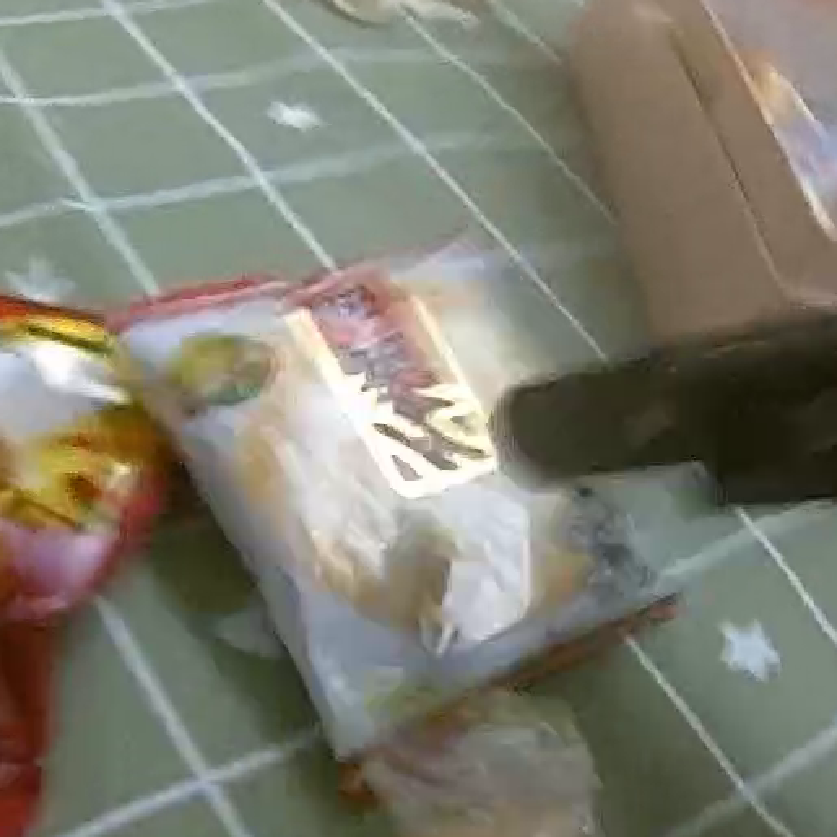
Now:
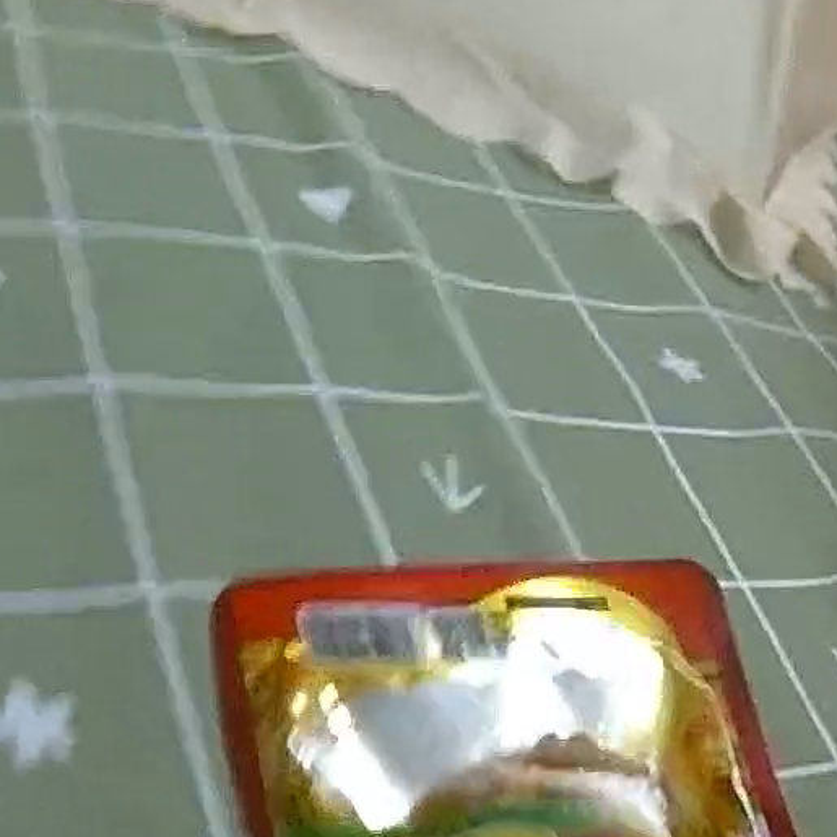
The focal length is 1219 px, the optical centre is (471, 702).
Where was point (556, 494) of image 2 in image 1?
[144, 263]
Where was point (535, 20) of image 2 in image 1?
out of view
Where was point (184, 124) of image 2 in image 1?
out of view
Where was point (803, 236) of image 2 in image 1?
out of view
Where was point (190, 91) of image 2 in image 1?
out of view
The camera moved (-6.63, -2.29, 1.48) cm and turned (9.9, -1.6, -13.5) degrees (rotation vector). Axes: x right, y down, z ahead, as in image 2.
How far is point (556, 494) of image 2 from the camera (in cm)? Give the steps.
In image 1: (144, 263)
Lens distortion: too large to triangulate
Depth by eye ≈ 26.6 cm
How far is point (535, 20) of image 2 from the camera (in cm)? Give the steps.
In image 1: out of view, so can't triangulate
Depth by eye ≈ 35.6 cm
